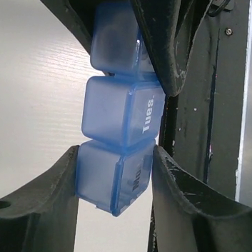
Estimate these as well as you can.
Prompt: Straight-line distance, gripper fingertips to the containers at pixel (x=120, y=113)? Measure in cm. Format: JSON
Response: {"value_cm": 4.7}

